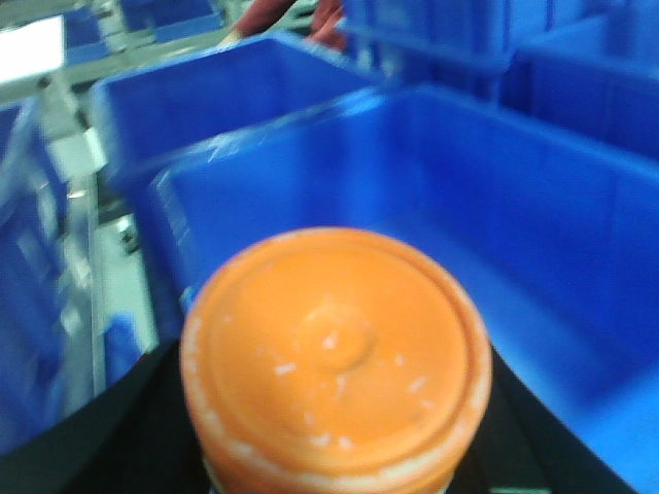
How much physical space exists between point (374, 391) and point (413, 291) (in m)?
0.02

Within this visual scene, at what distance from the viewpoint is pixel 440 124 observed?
1.879ft

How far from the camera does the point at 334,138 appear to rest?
582 millimetres

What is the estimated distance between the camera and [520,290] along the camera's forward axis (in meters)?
0.51

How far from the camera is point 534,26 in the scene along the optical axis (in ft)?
2.10

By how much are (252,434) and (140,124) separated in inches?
34.88

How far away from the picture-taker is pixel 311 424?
7.4 centimetres

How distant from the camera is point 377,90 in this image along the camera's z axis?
63.2 cm

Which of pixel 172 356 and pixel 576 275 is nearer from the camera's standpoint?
pixel 172 356

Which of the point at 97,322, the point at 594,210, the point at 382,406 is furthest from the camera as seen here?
the point at 97,322

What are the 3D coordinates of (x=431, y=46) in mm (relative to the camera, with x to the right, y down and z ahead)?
(165, -247, 714)

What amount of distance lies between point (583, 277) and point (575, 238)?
3.7cm

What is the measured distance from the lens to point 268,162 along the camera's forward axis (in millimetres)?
558

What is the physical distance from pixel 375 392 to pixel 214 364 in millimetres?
26

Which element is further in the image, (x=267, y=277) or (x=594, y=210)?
(x=594, y=210)

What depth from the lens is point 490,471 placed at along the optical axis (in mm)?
75

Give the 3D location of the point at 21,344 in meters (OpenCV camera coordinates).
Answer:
(-0.254, 0.106, 0.442)

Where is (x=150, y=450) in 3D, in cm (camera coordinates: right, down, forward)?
(-2.7, 3.8, 8.4)

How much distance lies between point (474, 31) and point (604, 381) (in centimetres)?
43.1

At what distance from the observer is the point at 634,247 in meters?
0.39

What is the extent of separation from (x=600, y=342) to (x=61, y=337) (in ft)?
1.68

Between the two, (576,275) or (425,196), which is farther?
(425,196)

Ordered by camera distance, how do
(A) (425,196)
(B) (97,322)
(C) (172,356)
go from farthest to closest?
1. (A) (425,196)
2. (B) (97,322)
3. (C) (172,356)
